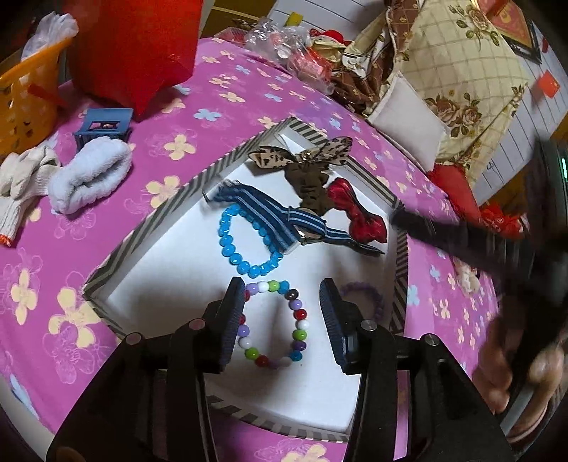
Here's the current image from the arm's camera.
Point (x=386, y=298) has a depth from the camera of 22.4 cm.
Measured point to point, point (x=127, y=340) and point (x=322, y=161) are 27.5 cm apart.
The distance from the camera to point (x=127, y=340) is 6.0 cm.
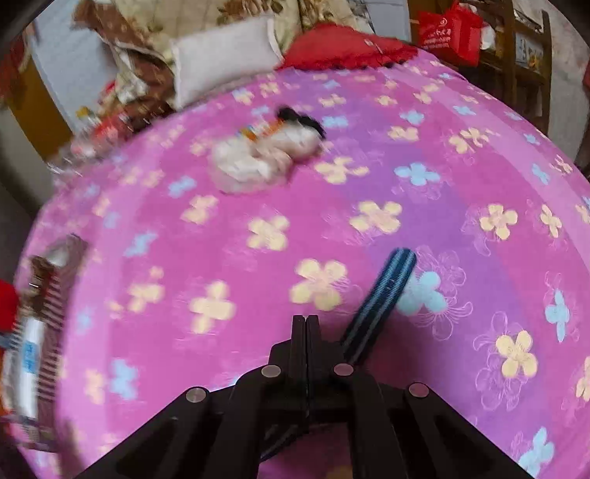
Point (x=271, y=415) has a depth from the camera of 5.9 cm.
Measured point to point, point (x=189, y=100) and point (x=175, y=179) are 60.0 cm apart.
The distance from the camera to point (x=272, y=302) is 16.2 cm.
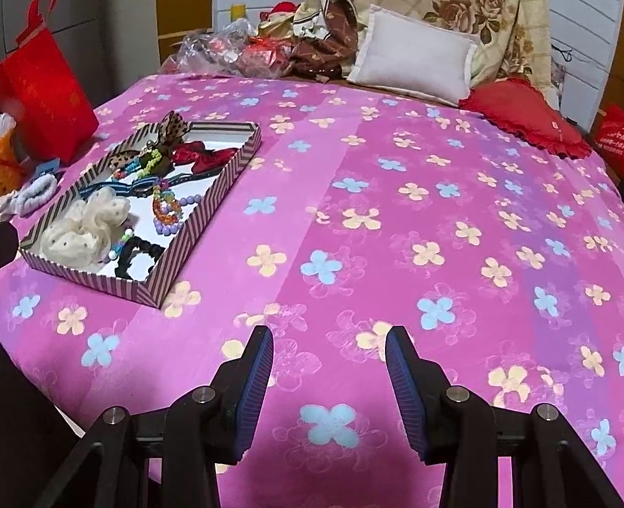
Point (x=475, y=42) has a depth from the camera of 84.4 cm.
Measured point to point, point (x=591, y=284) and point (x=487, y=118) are 58.0 cm apart.
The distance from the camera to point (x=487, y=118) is 68.6 cm.
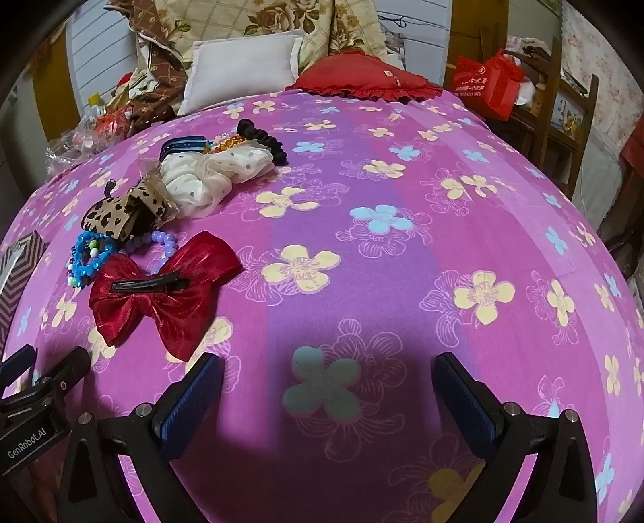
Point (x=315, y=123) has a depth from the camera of 31.0 cm.
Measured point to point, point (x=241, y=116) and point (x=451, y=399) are 48.9 cm apart.
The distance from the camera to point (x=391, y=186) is 20.2 cm.
